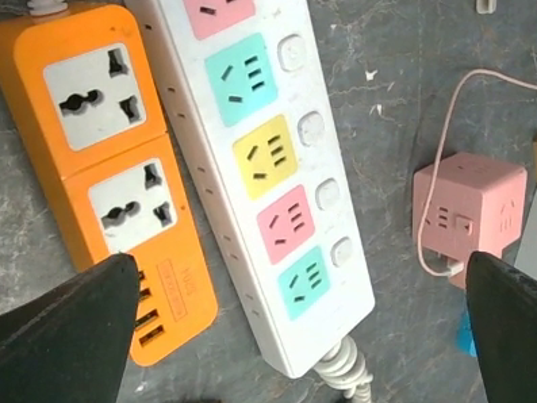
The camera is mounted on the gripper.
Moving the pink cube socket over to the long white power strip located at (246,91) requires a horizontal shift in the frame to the left.
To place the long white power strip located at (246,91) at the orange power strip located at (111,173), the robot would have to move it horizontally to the left in the image.
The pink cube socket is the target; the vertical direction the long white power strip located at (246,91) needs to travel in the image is down.
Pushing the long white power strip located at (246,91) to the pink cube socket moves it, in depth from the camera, farther
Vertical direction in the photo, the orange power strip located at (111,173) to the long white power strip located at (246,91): up.
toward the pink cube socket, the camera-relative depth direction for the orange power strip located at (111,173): farther
